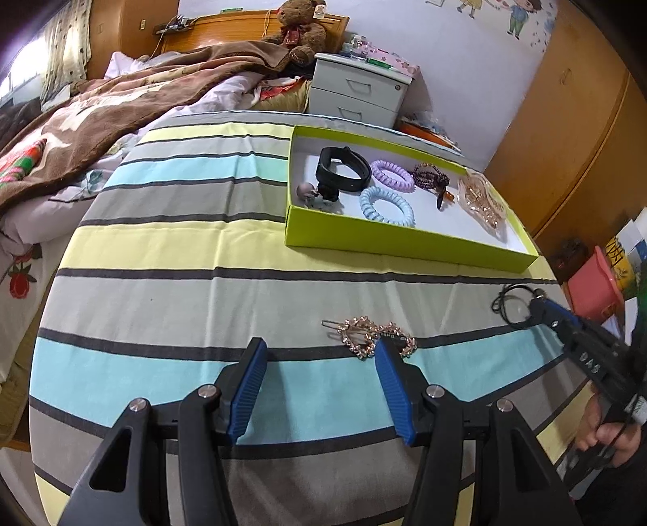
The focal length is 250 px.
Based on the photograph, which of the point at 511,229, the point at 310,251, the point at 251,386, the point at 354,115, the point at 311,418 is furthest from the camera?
the point at 354,115

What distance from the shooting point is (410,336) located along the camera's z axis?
14.9 centimetres

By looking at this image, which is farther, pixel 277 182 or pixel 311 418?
pixel 277 182

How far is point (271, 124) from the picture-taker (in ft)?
0.96

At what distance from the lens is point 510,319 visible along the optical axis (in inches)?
7.07

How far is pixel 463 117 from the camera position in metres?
1.01

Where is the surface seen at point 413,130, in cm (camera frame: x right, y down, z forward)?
(47.1, -74.5, 103.4)

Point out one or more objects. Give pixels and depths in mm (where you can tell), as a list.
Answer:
- bead bracelet (429, 176)
- brown blanket (101, 113)
- lime-green tray (404, 243): 172 mm
- rose-gold rhinestone hair clip (372, 336)
- striped table (182, 243): 154 mm
- black band (344, 172)

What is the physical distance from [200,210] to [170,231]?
0.101 feet

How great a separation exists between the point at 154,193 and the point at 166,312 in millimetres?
123

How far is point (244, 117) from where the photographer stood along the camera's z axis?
0.29m

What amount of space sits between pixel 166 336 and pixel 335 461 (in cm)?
11.1

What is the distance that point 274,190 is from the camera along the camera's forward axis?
0.664 ft

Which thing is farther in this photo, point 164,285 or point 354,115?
point 354,115

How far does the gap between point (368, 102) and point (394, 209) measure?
88.7cm

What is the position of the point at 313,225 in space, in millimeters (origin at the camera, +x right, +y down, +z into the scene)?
(-4, -34, 155)

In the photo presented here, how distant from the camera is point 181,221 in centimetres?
16.5

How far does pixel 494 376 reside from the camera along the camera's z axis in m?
0.14
